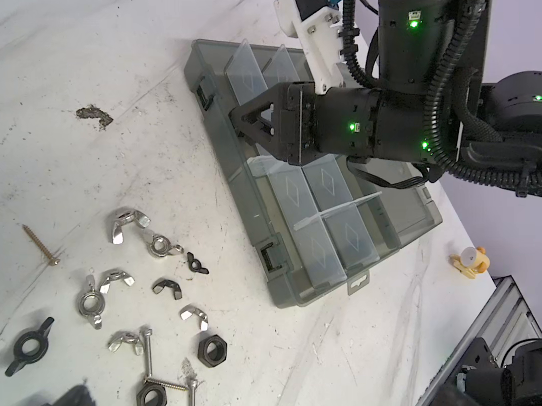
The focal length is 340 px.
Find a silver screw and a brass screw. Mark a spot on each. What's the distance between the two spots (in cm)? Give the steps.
Silver screw: at (147, 332), depth: about 29.0 cm
Brass screw: at (53, 260), depth: about 27.4 cm
Difference in the image plane: about 9.2 cm
Depth difference = 29.0 - 27.4 = 1.6 cm
Distance = sqrt(difference in the image plane^2 + depth difference^2) = sqrt(9.2^2 + 1.6^2) = 9.3 cm
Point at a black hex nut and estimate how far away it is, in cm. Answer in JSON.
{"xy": [211, 352], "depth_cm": 31.7}
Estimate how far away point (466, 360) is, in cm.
51.2
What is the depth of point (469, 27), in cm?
20.7
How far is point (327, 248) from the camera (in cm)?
37.5
